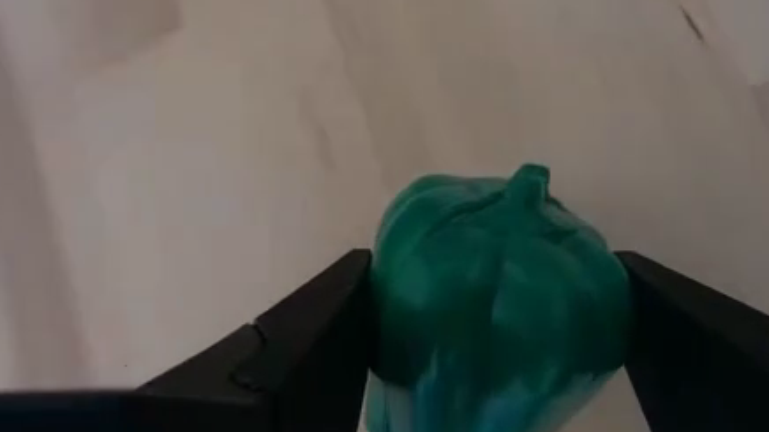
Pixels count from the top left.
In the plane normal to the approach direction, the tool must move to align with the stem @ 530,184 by 5 mm to the right and 21 mm up.
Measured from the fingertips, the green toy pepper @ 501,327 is 24 mm away.
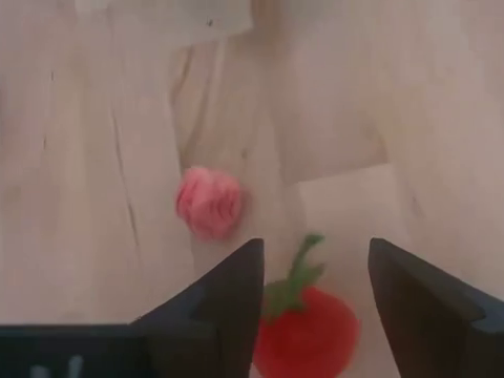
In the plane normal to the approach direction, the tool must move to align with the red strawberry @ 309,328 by 3 mm to the left and 36 mm down.
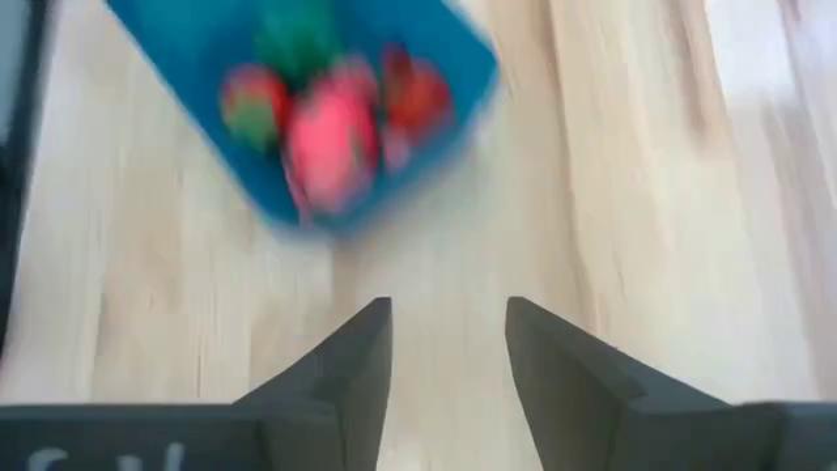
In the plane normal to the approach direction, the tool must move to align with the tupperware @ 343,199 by 45 mm to the left and 2 mm up.
